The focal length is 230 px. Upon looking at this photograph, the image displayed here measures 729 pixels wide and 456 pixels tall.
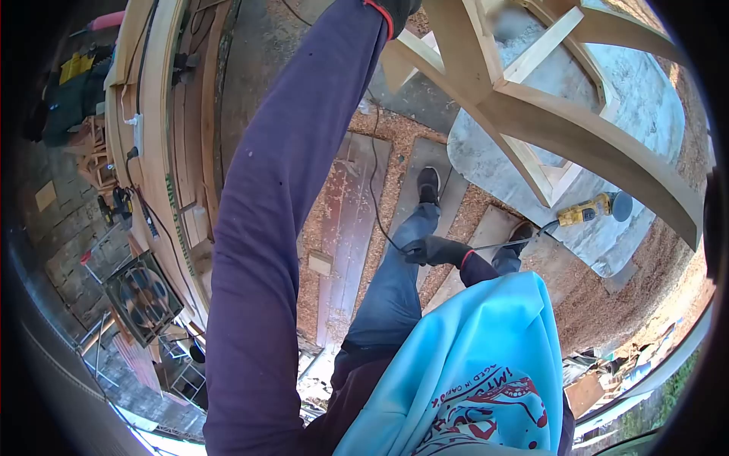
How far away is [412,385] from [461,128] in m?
0.629

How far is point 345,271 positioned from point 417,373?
141.1cm

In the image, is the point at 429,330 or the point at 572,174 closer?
the point at 429,330

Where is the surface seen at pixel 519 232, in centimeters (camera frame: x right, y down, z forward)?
(75.0, 3.8, 96.0)

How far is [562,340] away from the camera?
1.112 m

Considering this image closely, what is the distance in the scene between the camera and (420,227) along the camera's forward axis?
2.760ft

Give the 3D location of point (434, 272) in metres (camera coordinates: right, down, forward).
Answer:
(0.404, 0.285, 1.320)

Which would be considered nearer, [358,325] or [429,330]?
[429,330]

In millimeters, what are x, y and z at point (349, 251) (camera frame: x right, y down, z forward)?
(-98, 165, 1416)

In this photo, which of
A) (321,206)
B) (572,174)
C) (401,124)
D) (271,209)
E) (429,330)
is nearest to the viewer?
(271,209)

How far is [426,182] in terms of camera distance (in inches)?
41.17

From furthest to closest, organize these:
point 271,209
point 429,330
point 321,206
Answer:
point 321,206 → point 429,330 → point 271,209

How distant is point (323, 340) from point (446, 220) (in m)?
1.790

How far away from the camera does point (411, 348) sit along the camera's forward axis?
16.9 centimetres

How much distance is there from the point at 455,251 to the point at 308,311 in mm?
1765

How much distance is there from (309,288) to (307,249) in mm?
444

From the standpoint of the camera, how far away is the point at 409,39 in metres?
0.342

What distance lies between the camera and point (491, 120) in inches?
14.32

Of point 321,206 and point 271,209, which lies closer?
point 271,209

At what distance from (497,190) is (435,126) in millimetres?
470

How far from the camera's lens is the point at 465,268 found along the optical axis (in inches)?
18.04

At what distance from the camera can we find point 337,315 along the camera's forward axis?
5.974 feet

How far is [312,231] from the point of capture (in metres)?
1.440
